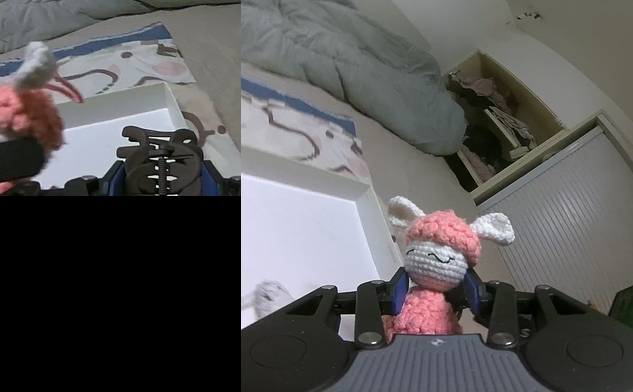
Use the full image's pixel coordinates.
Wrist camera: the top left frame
Query: the depth at the doll at <21, 112> in inches?
Result: 5 inches
Query: Depth reading at the spot at <174, 61> in inches?
Result: 20 inches
Query: camera to the patterned blanket at <123, 65> distance pls
Measure in inches.
Result: 21 inches
Query: distance camera the spot at <144, 22>
Measure in inches.
Result: 28 inches
Query: The spot at <71, 61> or the spot at <157, 25>: which one is farther away from the camera?
Result: the spot at <157, 25>
Query: Kindly provide the distance between the patterned blanket at <123, 65> and the spot at <116, 9>. Measure in inches.
Result: 11 inches
Query: Is it more than 10 inches from the camera to the spot at <97, 16>?
Result: yes
Query: Which is nearer to us in this shot, the spot at <116, 9> or the spot at <129, 189>?
Result: the spot at <129, 189>
